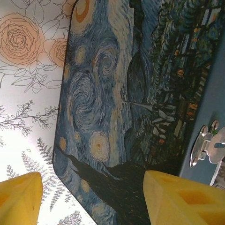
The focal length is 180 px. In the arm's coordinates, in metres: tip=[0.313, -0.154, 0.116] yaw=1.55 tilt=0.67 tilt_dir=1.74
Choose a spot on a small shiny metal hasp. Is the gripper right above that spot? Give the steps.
Small shiny metal hasp: pixel (212, 145)
Where the gripper would land: (25, 122)
Error right in the image ≈ 0.065 m
Error up in the image ≈ 0.009 m (as if seen from straight overhead; perspective puts the point's pixel below the landing spot)
Image right, in the arm's axes = (cos(yaw), sin(yaw)) = (cos(1.55), sin(1.55)) = (0.021, 1.000)
Image up, in the arm's axes = (-sin(yaw), cos(yaw)) = (-1.000, 0.021)
Move = error right × image right + error up × image up = 0.065 × (0.021, 1.000) + 0.009 × (-1.000, 0.021) = (-0.008, 0.065) m
Goal = tip + move = (0.313, -0.154) + (-0.008, 0.065) = (0.305, -0.089) m
Length of the move = √((-0.008)² + 0.065²) = 0.065 m
Lined up (within 0.02 m)? 0.065 ≥ 0.02, so no
